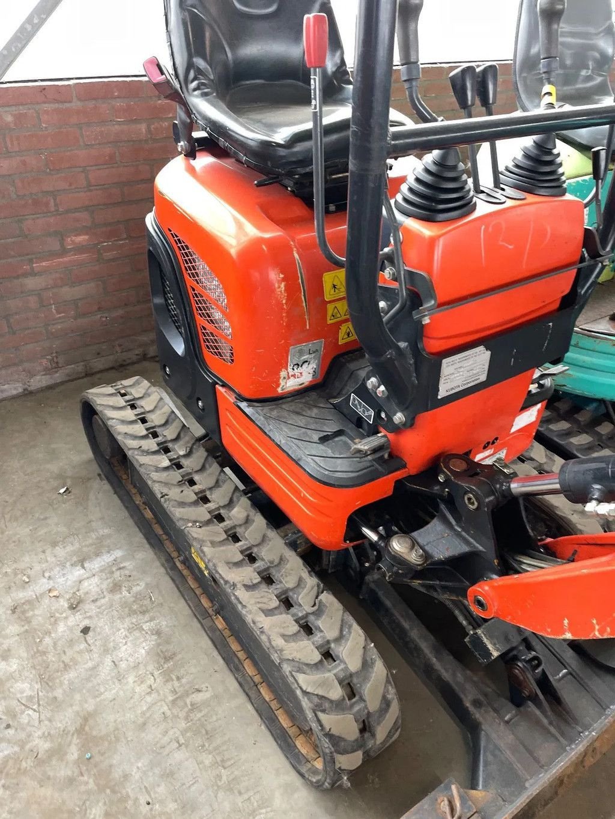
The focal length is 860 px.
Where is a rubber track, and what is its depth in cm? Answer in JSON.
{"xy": [263, 594], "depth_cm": 170.5}
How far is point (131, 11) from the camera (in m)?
2.78
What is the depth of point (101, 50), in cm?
268.9
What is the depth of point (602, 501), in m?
1.36
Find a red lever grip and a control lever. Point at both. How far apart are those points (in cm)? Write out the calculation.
Red lever grip: at (315, 39), depth ≈ 124.3 cm
Control lever: at (318, 128), depth ≈ 128.2 cm
Gap across the image ≈ 11.6 cm
Depth gap = 128.2 − 124.3 = 3.9 cm
Total distance = √(gap across the image² + depth gap²) = √(11.6² + 3.9²) = 12.2 cm
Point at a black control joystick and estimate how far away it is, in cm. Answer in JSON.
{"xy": [466, 105], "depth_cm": 143.0}
